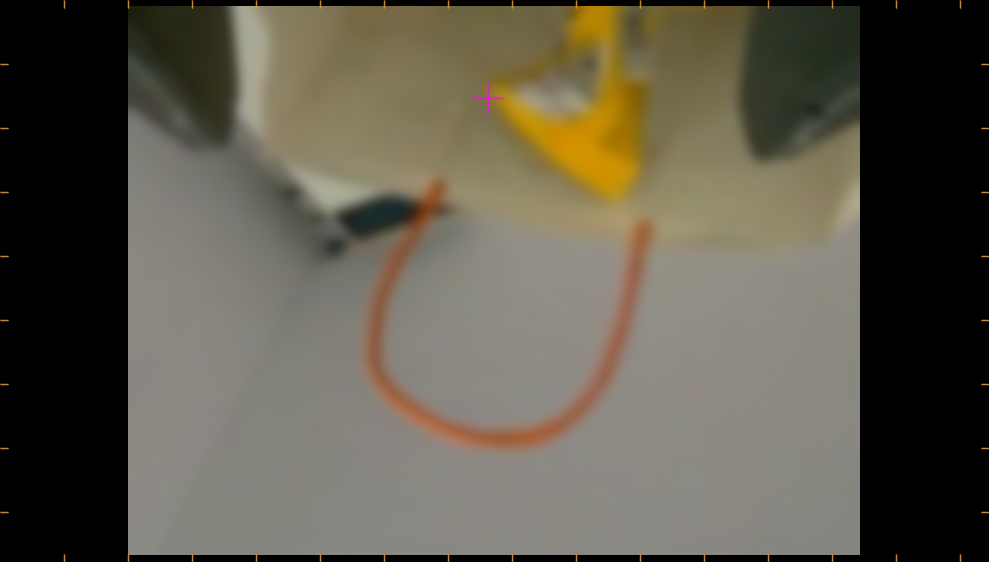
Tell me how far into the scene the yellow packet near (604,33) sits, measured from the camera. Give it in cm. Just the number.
36.3
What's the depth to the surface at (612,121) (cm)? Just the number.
37.6
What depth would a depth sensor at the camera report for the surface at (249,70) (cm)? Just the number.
75.8
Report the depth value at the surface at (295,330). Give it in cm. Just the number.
84.6
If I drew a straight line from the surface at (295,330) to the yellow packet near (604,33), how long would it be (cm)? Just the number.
53.1
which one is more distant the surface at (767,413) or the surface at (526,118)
surface at (767,413)
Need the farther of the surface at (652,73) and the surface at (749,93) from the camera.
surface at (652,73)
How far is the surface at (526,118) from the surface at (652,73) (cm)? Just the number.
6.6
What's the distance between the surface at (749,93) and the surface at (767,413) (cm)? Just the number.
40.1
